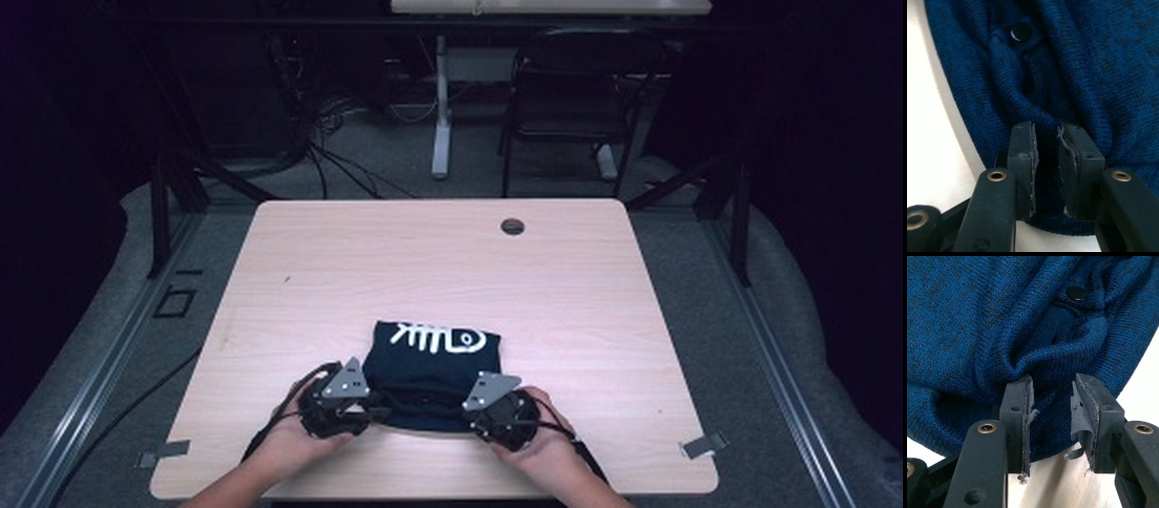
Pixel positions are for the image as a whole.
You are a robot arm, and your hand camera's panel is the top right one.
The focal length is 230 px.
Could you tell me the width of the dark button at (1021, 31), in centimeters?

1.1

